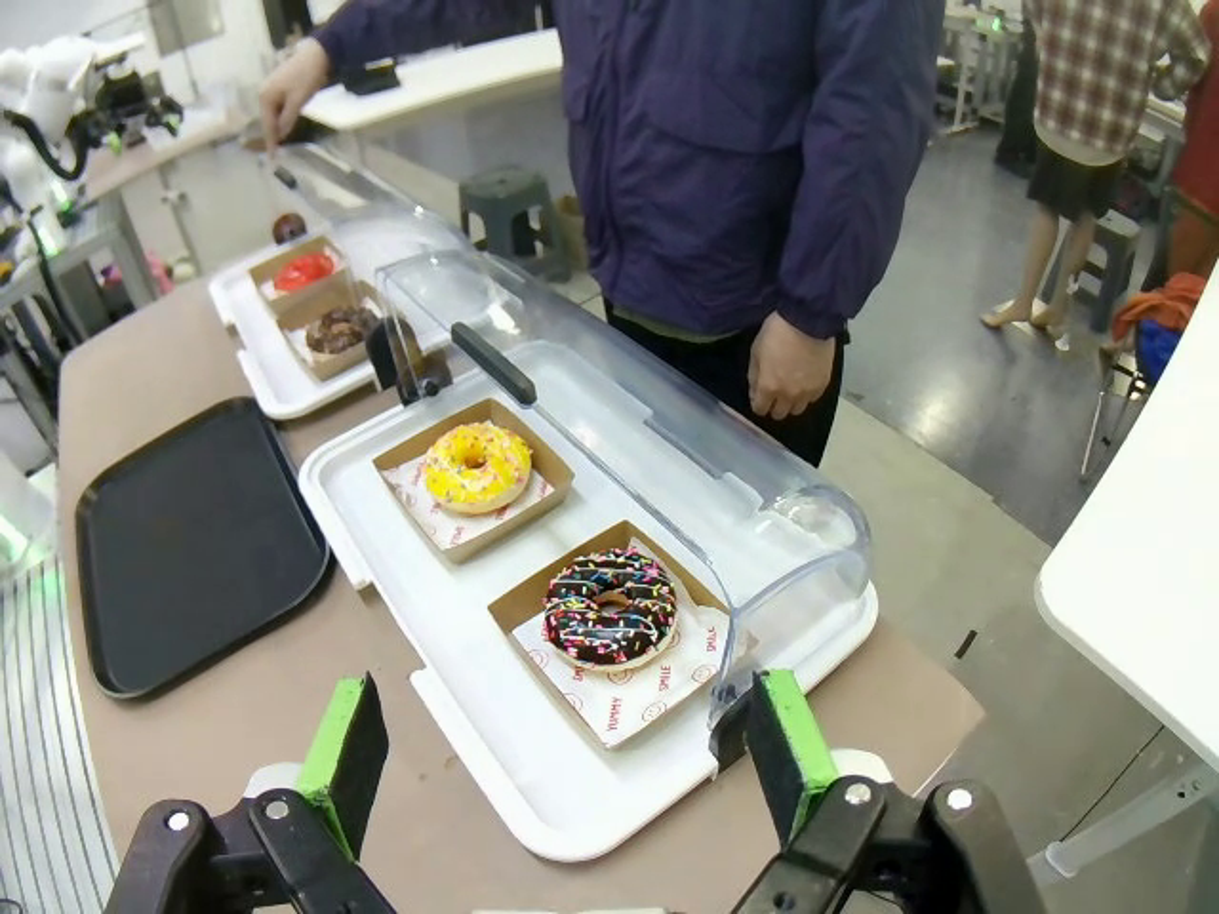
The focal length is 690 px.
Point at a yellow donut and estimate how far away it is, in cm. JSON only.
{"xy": [477, 471], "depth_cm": 57.6}
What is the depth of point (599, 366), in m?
0.48
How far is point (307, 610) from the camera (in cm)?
52.7
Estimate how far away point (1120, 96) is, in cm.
133.4
